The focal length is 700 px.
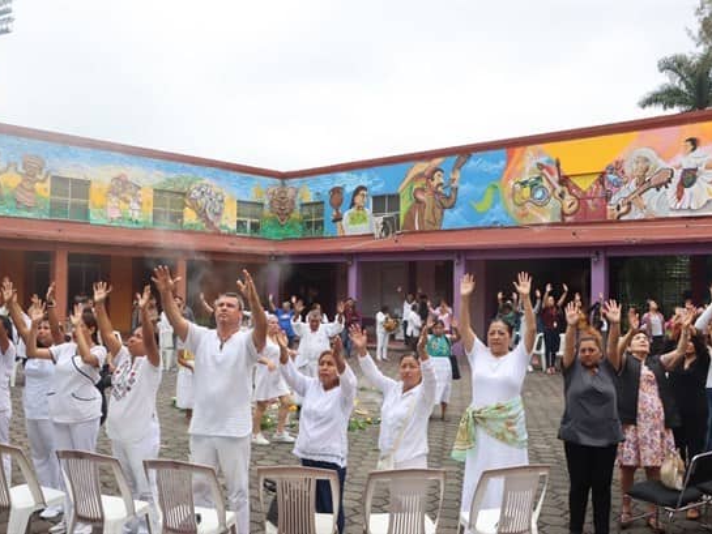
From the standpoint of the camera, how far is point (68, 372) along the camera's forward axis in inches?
211

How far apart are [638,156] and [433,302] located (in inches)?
333

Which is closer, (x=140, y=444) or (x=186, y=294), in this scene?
(x=140, y=444)

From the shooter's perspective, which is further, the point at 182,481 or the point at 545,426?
the point at 545,426

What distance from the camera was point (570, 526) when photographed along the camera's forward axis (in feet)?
17.6

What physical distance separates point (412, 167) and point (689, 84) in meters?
14.5

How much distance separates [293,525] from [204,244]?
20486 mm

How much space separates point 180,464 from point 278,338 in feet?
5.47

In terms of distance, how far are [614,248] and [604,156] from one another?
3363mm

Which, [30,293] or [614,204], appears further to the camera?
[30,293]

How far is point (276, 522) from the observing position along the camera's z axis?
4239mm

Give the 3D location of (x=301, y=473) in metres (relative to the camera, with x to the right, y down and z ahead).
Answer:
(-0.31, 1.16, 3.96)

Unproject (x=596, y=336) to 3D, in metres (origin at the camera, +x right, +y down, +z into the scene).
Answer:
(1.81, 0.52, 5.33)

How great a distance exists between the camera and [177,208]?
2482 centimetres

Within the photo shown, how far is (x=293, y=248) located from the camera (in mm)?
25717

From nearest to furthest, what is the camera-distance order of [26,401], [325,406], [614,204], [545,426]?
[325,406] < [26,401] < [545,426] < [614,204]

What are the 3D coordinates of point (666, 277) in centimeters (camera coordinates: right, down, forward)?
(897, 30, 2049)

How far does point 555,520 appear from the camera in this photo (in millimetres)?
5996

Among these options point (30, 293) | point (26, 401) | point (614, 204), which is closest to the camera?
point (26, 401)

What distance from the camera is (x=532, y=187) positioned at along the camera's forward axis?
68.1 feet

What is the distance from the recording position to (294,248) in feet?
84.2

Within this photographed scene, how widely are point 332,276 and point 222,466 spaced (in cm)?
2419

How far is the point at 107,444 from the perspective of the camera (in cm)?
848
